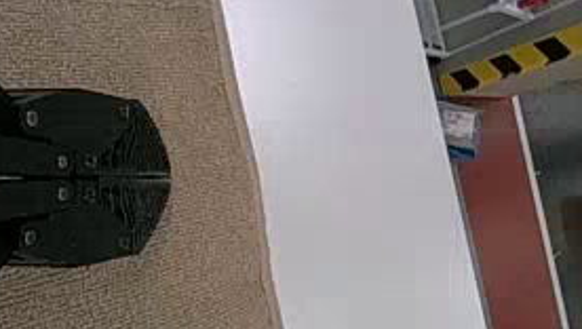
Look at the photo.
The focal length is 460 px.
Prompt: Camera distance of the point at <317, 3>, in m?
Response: 0.336 m.

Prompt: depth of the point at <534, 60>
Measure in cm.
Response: 178.2 cm.

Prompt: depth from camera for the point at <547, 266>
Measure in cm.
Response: 256.4 cm.

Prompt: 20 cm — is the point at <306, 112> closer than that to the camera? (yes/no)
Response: No.

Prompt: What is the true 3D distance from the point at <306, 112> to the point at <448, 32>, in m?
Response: 1.910 m.

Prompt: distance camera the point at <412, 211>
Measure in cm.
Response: 36.6 cm.

